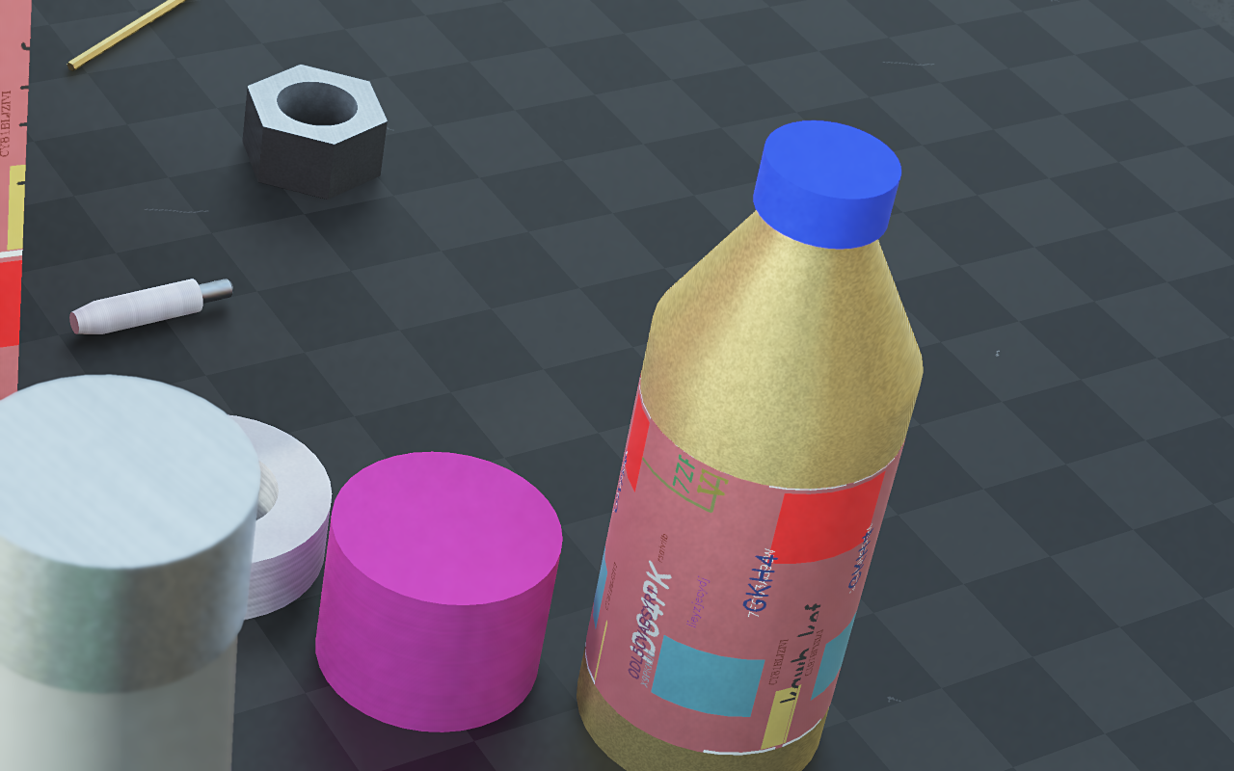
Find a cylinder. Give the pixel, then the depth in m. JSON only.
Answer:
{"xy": [437, 591], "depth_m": 0.664}

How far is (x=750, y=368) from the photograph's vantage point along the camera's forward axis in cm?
61.3

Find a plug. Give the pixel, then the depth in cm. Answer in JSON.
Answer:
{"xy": [147, 305], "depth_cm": 78.9}

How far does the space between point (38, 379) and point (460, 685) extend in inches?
6.58

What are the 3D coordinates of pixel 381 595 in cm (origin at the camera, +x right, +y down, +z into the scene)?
(-5.5, 4.9, 66.4)

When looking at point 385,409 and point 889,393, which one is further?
point 385,409

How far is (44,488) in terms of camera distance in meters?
0.280

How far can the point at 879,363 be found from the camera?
61.9 cm

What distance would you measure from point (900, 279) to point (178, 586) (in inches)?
24.04

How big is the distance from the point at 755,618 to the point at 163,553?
0.382 m

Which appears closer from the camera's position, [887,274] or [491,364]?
[887,274]

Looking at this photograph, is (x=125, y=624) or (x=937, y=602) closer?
(x=125, y=624)

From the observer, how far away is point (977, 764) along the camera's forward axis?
0.707 m

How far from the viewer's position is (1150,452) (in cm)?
82.2

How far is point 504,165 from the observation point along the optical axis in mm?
887

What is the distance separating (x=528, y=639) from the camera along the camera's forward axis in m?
0.684

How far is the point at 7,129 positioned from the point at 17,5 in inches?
1.20

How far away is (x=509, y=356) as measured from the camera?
81.0 centimetres

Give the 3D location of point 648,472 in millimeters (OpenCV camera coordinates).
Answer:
(7, 20, 642)
